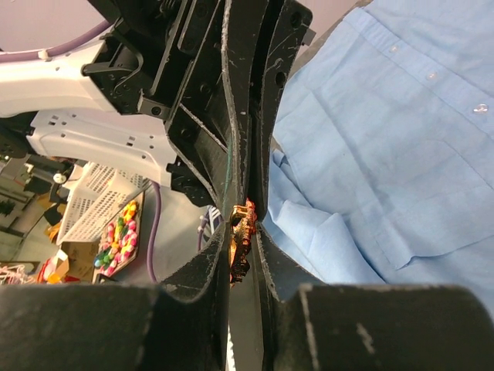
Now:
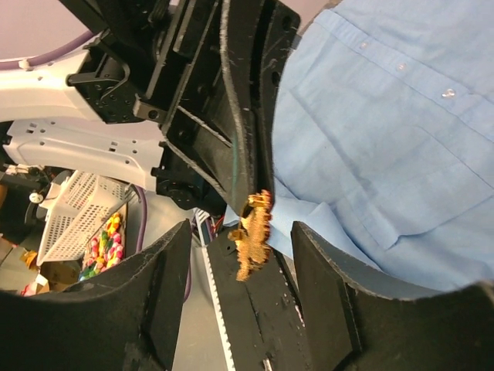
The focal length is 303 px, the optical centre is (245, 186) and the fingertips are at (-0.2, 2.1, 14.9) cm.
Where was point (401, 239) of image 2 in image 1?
[414, 260]
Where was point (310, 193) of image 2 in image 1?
[324, 201]
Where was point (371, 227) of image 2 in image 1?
[384, 244]
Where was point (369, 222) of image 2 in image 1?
[382, 238]
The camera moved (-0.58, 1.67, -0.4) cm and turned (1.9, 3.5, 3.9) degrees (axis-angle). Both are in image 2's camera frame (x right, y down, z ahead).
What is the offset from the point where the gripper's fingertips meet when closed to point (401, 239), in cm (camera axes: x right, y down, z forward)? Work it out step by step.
In image 1: (414, 260)
Lens distortion: small
With the camera's turn undone = (414, 260) rotated by (-1.9, -3.5, -3.9) degrees = (397, 257)
Parallax in y = 257 - 239 = 18 px
Pixels from centre = 257 - 186 = 71 px
Depth = (focal length * move down - pixels from centre * move ahead) / parallax = (303 * 1.67 - 71 * (-0.4)) / 18 = (506.01 - (-28.4)) / 18 = 534.41 / 18 = 29.7 cm
Right of the camera: about 15.5 cm
Down from the camera: about 5.3 cm
Offset = (right, down, depth) - fingertips = (15.5, 5.3, 29.7) - (-0.2, 2.1, 14.9) = (15.7, 3.2, 14.8) cm
Between the fingers? no
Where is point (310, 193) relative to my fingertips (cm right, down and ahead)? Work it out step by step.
In image 1: (324, 201)
Lens distortion: small
With the camera's turn undone = (324, 201) rotated by (-1.9, -3.5, -3.9) degrees = (306, 206)
Parallax in y = 206 - 193 = 13 px
Pixels from centre = 206 - 186 = 20 px
Depth = (focal length * move down - pixels from centre * move ahead) / parallax = (303 * 1.67 - 20 * (-0.4)) / 13 = (506.01 - (-8)) / 13 = 514.01 / 13 = 39.5 cm
Right of the camera = (x - centre x) * depth / focal length = (310 - 245) * 39.5 / 303 = 8.5 cm
Down from the camera = (y - centre y) * depth / focal length = (193 - 186) * 39.5 / 303 = 0.9 cm
Offset = (right, down, depth) - fingertips = (8.5, 0.9, 39.5) - (-0.2, 2.1, 14.9) = (8.7, -1.2, 24.6) cm
Between the fingers? no
